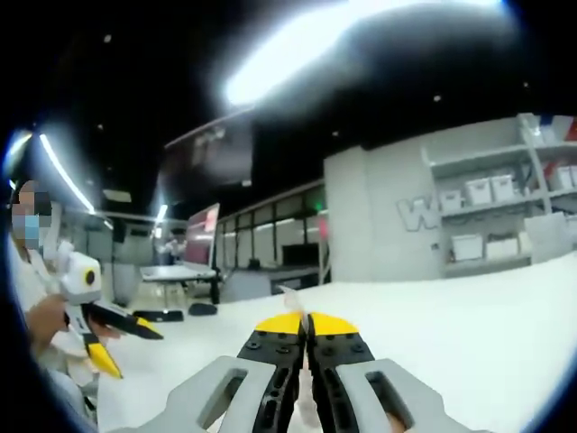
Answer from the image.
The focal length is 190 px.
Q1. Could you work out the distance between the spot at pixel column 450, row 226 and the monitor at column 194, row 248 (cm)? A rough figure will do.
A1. about 275 centimeters

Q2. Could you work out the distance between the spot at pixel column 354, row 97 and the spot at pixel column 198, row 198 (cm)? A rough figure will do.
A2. about 235 centimeters

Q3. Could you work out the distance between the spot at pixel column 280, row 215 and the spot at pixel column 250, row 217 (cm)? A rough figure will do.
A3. about 113 centimeters

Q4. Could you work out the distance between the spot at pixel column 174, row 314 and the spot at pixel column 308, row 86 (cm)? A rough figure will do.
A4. about 245 centimeters

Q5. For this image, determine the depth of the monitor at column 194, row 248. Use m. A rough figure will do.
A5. about 0.72 meters

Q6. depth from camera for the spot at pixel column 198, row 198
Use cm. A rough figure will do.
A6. about 70 centimeters

